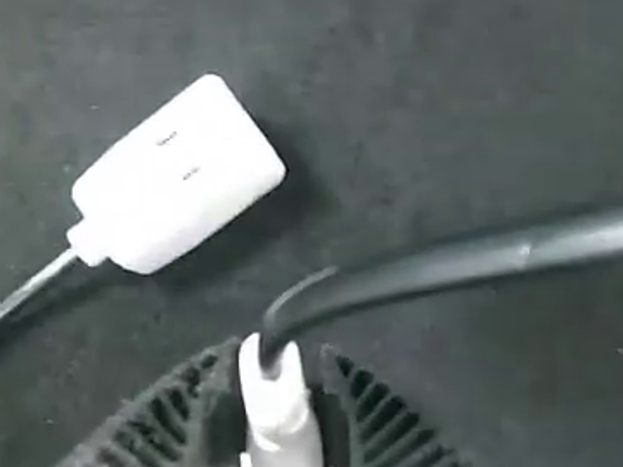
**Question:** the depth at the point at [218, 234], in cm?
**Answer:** 21.3 cm

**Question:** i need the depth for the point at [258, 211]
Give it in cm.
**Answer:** 21.2 cm

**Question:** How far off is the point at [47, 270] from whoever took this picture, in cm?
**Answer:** 21.5 cm

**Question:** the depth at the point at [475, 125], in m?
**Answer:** 0.204 m

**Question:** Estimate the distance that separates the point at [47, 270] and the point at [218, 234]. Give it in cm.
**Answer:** 4.8 cm

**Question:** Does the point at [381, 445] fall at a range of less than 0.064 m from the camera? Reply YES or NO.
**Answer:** NO

